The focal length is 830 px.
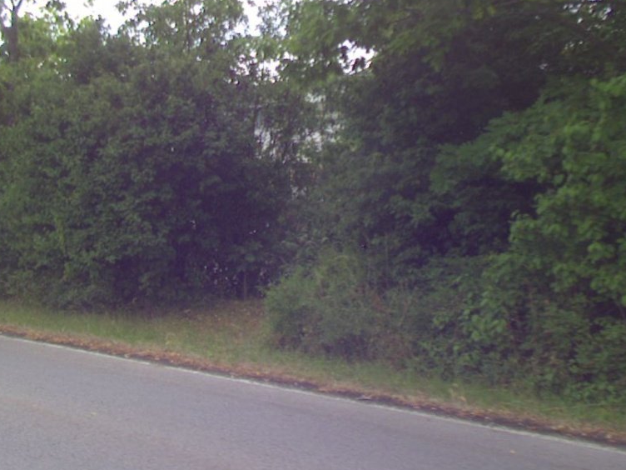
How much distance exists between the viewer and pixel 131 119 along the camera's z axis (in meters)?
12.3

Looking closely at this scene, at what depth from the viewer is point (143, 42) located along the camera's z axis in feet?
54.4

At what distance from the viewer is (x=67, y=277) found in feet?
42.3

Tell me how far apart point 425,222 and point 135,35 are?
8.12 metres

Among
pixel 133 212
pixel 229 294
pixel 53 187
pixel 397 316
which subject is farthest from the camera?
pixel 229 294

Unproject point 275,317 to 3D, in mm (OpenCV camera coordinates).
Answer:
(-556, 1128, 11758)

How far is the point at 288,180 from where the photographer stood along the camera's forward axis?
1467 cm

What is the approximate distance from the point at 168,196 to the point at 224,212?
169 centimetres

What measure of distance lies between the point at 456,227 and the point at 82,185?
597 cm

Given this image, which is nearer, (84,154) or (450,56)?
(450,56)

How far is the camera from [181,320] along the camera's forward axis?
1287cm

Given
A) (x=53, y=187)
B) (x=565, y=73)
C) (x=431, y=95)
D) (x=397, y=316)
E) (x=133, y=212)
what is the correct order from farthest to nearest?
(x=53, y=187) > (x=133, y=212) > (x=565, y=73) > (x=431, y=95) > (x=397, y=316)

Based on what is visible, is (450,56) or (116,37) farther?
(116,37)

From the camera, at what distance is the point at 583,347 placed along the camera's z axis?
24.9ft

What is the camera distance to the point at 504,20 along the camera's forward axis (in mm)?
9323

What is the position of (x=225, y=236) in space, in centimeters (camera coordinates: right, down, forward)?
(-165, 3, 1542)

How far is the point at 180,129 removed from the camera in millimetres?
14258

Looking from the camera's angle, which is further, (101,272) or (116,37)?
(116,37)

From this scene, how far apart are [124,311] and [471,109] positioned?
21.2ft

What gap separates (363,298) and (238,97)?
4.91 metres

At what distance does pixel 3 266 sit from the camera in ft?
45.4

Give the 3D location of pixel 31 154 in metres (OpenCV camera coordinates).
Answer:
(-4.52, -1.24, 12.87)

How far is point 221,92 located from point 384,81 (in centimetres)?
298
